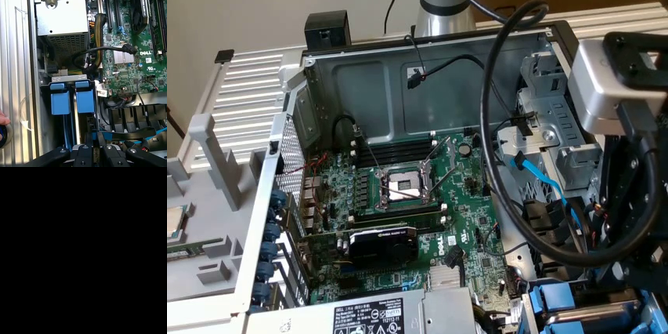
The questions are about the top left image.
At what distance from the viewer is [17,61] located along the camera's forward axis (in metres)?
0.339

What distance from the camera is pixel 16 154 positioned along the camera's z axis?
315mm

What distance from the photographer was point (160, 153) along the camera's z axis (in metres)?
0.220

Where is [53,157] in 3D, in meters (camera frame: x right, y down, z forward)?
(-0.021, 0.051, 0.093)

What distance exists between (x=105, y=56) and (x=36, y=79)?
0.649ft

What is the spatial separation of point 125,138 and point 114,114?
0.070 meters

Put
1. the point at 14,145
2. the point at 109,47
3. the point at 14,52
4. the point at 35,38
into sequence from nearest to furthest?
the point at 35,38, the point at 109,47, the point at 14,145, the point at 14,52

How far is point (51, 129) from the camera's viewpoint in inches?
7.93

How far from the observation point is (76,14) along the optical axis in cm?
17.1

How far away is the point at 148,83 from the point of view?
0.312m

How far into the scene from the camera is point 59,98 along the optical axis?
6.65 inches

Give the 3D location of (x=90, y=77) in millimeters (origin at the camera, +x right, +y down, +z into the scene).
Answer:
(13, -12, 263)

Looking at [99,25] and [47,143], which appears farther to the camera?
[99,25]

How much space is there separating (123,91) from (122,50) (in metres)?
0.110

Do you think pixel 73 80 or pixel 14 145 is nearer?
pixel 73 80

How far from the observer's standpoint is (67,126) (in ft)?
0.624

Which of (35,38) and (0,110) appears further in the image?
(0,110)

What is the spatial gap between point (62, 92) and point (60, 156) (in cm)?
8.8

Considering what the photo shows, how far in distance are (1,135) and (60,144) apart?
6.19 inches

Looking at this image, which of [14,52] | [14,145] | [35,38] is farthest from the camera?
[14,52]

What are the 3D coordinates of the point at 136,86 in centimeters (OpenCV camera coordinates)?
(12.1, 0.7, 30.8)

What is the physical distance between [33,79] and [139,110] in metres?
0.178

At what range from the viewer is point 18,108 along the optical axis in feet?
1.072
